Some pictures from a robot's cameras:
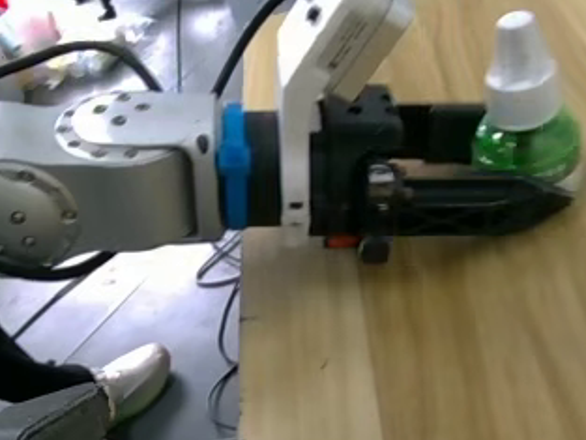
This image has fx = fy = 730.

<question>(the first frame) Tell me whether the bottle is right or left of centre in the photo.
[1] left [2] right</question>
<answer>[2] right</answer>
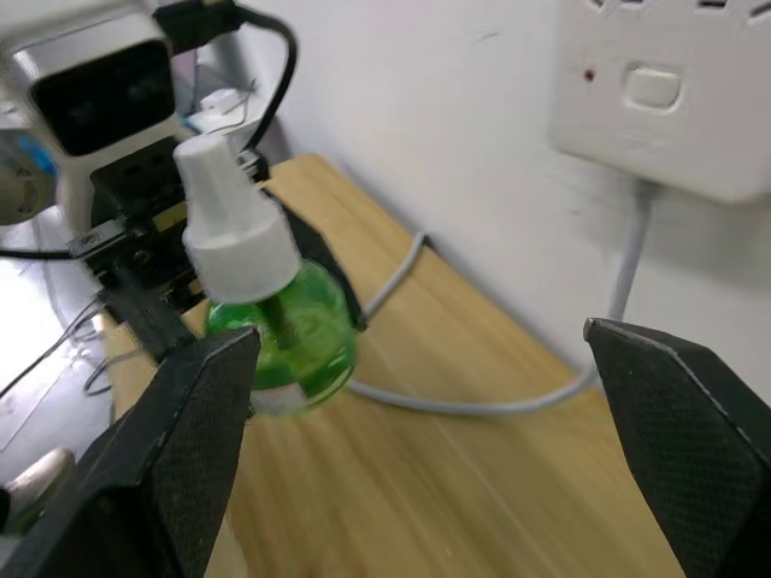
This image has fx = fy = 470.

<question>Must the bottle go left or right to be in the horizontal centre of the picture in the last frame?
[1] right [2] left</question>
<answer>[1] right</answer>
